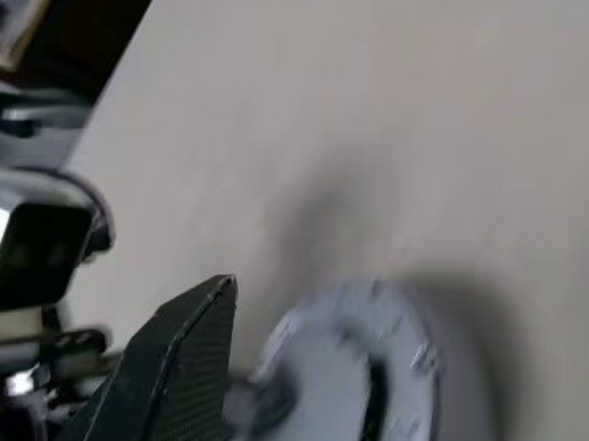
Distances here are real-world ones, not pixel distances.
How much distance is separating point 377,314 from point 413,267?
5.0cm

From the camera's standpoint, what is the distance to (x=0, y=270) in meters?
0.211

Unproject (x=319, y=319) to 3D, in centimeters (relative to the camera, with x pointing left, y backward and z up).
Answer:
(-0.8, -19.9, -3.1)

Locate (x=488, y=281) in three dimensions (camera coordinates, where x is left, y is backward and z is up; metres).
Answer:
(-0.063, -0.198, -0.020)

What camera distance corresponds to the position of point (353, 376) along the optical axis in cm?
17.2

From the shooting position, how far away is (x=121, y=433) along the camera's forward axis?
69mm

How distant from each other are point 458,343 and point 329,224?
11.7 cm

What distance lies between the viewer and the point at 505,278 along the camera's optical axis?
192 mm

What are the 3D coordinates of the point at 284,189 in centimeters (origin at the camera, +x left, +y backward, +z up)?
(0.4, -32.7, 1.6)

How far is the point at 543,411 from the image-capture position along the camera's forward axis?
0.542 feet

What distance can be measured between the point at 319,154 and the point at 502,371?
0.160m

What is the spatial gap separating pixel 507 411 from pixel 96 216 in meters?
0.164

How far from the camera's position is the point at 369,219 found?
0.855ft

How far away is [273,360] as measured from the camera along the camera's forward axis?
0.206 meters

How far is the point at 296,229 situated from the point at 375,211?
0.055 m

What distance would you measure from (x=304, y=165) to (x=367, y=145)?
48 millimetres

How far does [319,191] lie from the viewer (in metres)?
0.299

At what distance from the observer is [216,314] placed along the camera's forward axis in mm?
97
